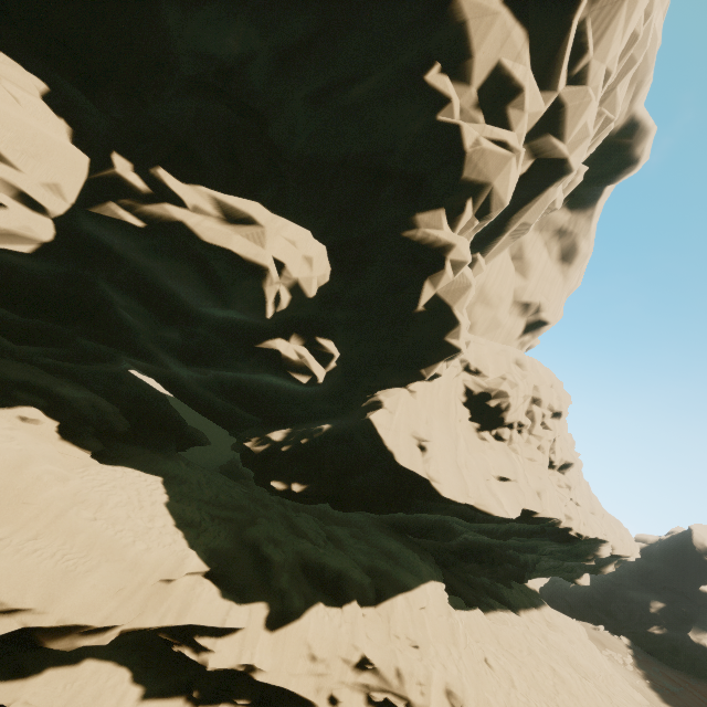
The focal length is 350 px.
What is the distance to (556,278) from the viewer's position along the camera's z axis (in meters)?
29.2

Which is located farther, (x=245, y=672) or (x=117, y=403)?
(x=117, y=403)

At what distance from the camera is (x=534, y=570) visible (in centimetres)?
2489

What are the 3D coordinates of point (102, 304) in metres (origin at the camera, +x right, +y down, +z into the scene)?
(-9.50, -1.86, 13.37)

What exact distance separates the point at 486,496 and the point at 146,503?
12.2 metres

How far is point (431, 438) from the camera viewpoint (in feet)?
45.1

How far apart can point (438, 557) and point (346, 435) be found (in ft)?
62.2

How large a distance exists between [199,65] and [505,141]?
38.3ft

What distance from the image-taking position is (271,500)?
1827 centimetres

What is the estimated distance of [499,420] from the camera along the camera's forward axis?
17609mm

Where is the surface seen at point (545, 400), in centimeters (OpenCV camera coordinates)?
(1010, 247, 1862)

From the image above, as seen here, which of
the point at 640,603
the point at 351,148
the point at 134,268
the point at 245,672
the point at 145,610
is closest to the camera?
the point at 145,610

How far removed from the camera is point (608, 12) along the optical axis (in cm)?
1346

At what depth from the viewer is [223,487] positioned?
1716 centimetres

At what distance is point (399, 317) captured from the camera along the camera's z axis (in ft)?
49.8

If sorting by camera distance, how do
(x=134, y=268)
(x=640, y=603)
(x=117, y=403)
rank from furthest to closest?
(x=640, y=603) > (x=117, y=403) > (x=134, y=268)

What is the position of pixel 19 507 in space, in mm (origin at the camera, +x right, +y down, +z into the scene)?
(-8951, 4128, 9469)

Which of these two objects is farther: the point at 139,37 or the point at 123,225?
the point at 139,37

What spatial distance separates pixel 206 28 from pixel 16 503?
1618cm

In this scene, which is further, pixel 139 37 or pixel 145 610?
pixel 139 37

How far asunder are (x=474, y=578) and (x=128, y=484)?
93.3 ft

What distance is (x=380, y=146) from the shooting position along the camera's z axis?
43.8ft

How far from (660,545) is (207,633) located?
79103 mm
